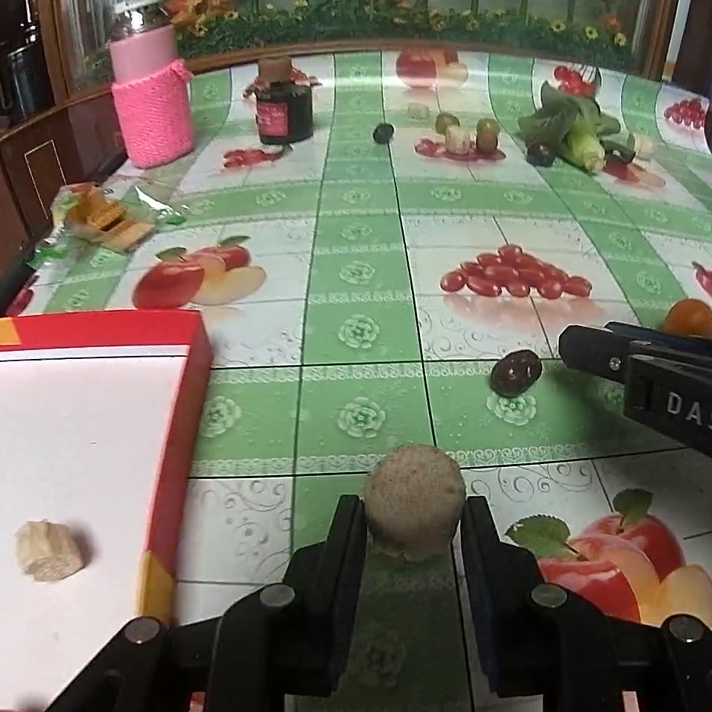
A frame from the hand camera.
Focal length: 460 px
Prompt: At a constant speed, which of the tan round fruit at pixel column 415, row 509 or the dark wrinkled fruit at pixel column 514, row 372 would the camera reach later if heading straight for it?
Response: the dark wrinkled fruit

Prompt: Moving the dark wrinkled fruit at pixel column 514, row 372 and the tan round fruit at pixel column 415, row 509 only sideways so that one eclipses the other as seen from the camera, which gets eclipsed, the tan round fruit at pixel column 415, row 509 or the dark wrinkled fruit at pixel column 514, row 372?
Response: the dark wrinkled fruit

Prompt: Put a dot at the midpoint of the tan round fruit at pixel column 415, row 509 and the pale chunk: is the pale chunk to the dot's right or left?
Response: left

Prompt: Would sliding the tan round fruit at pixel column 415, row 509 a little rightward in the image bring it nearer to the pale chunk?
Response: no

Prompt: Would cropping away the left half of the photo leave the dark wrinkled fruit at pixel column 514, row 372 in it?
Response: yes

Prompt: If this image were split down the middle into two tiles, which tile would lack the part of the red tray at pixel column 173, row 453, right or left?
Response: right

